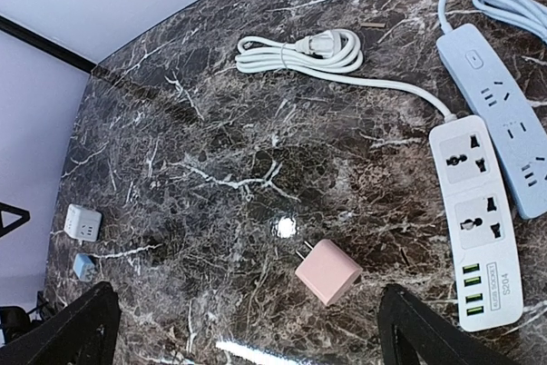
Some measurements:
Q1. Is the pink plug to the left of the robot's fingers? Write 1 for yes and 0 for no.
A1. 0

Q2. Would the gripper be moving away from the white power strip at 474,231 if it traveled left? Write 1 for yes and 0 for no.
A2. 1

Q3. Horizontal direction for moving the pink plug to the blue power strip at 511,132? (left/right)
A3. right

Q4. in the photo, does the white power strip at 474,231 have to go down or up to get to the blue power strip at 511,132?
A4. up

Q5. Say whether the pink plug appears up or down from the blue power strip at 511,132 in the image.
A5. down

